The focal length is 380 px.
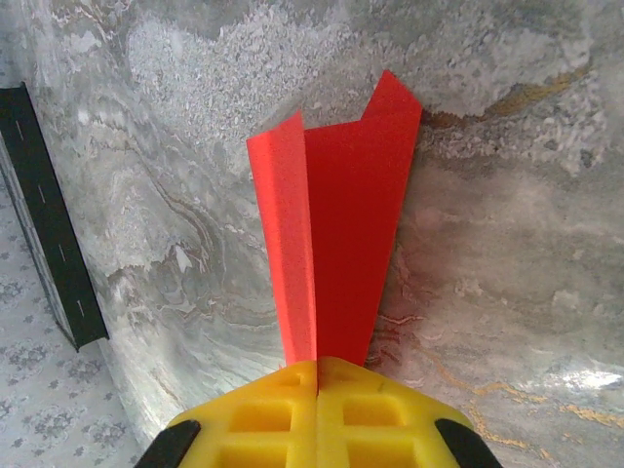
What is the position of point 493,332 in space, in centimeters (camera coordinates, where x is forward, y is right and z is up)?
(9.8, 4.7, -2.6)

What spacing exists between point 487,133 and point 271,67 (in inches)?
3.13

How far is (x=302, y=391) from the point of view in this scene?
0.074 metres

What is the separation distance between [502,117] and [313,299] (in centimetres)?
8.0

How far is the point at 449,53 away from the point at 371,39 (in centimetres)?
2.3

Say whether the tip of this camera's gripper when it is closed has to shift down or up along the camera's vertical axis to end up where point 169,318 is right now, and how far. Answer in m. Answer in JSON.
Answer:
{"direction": "down", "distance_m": 0.032}

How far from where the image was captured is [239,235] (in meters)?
0.182

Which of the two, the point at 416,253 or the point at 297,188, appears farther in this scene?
the point at 297,188

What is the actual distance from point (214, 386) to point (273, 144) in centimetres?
20.1

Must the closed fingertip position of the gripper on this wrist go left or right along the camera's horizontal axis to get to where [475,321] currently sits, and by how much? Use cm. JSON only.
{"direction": "right", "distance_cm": 4.2}

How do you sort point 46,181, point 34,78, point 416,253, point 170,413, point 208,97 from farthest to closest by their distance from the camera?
point 46,181 > point 34,78 > point 170,413 > point 208,97 > point 416,253

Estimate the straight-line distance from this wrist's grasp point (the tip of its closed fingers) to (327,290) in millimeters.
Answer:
37

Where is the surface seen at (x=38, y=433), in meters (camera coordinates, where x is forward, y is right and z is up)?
(0.579, -0.422, -0.306)

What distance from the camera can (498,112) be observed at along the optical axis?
82 millimetres

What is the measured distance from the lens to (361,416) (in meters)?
0.072

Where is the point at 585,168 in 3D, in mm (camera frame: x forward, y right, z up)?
(74, 53, 13)

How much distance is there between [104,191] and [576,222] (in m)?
0.357

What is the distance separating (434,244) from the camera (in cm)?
10.4

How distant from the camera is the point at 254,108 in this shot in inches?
5.71

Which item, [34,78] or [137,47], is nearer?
[137,47]

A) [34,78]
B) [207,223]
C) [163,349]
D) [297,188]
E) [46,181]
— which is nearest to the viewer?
[297,188]

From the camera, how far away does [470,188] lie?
0.302 ft

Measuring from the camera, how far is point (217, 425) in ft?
0.207

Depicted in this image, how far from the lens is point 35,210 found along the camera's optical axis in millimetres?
483

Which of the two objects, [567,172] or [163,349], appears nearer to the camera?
[567,172]

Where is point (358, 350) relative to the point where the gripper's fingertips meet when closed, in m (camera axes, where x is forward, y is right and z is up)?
(0.038, 0.014, -0.005)

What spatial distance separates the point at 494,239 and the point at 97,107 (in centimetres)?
30.2
